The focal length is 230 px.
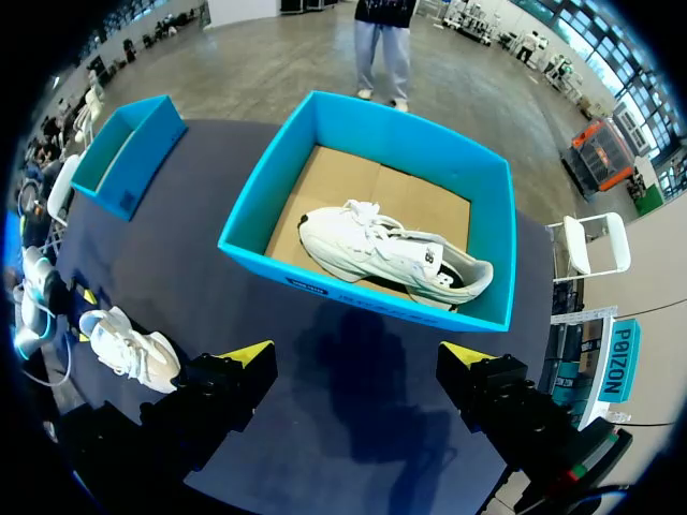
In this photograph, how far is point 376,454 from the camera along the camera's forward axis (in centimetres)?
29.7

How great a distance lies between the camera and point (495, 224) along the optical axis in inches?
12.88

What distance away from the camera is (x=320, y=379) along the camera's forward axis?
1.065ft

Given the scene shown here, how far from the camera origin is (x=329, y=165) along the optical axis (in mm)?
412

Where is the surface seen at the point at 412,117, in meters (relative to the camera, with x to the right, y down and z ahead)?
(0.089, -0.239, 0.305)

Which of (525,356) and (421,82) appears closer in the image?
(525,356)

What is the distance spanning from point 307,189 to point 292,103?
162.6 centimetres

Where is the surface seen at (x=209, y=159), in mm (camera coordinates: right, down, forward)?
(-338, -239, 395)

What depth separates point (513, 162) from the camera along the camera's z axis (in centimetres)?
162.2

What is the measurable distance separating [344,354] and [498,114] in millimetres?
2937

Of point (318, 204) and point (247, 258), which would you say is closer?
point (247, 258)

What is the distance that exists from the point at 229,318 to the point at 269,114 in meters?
1.717

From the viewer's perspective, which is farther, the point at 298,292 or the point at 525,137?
the point at 525,137

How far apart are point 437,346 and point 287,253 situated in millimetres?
303

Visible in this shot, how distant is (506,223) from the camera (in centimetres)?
29.6

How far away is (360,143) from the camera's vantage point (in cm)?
38.9

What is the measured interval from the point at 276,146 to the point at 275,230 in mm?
150

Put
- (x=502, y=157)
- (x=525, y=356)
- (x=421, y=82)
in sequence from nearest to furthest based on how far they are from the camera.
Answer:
(x=525, y=356) < (x=502, y=157) < (x=421, y=82)

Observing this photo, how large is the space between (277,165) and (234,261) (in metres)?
0.179

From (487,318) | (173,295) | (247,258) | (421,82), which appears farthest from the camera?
(421,82)

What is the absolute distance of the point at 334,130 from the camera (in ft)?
1.220

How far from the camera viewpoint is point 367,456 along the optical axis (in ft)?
0.965

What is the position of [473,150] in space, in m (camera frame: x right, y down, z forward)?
(0.203, -0.198, 0.323)
